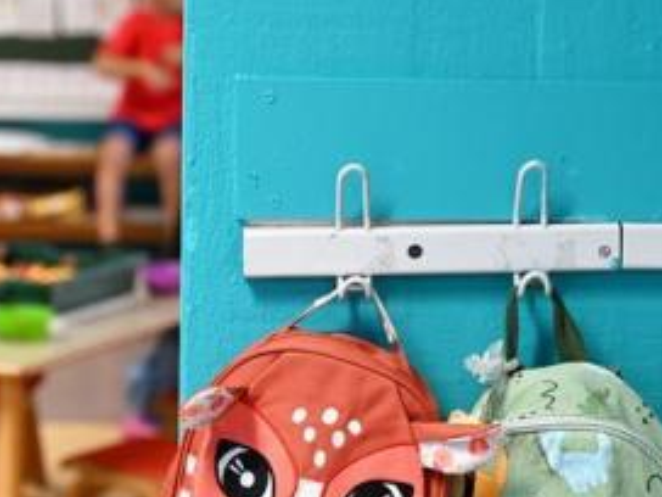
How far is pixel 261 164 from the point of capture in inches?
75.7

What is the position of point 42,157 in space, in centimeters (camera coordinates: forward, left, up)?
(736, 109, 35)

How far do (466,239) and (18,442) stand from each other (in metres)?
1.93

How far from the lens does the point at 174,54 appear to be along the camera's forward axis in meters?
6.86

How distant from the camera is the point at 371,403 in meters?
1.83

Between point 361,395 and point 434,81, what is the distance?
1.08ft

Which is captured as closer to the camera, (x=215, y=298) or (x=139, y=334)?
(x=215, y=298)

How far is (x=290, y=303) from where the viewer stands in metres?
1.95

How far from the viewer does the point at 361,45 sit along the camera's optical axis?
1935mm

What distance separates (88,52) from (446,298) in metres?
5.93

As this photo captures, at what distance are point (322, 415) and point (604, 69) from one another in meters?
0.46

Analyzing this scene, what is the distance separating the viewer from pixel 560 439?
5.97 ft

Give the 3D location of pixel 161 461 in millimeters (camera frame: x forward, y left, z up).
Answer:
(3803, 332, -420)

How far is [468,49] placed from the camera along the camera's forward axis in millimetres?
1933

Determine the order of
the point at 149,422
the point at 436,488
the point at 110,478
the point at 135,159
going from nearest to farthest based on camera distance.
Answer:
the point at 436,488 → the point at 110,478 → the point at 149,422 → the point at 135,159

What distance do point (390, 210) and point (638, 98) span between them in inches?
10.9

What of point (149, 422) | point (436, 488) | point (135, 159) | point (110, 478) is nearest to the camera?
point (436, 488)

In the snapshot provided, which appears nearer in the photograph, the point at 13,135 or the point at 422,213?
the point at 422,213

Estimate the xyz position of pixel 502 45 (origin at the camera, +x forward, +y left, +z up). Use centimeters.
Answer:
(193, -17, 21)

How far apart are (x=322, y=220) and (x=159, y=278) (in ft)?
8.89

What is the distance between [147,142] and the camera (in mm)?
7178

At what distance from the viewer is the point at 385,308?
1.95 meters
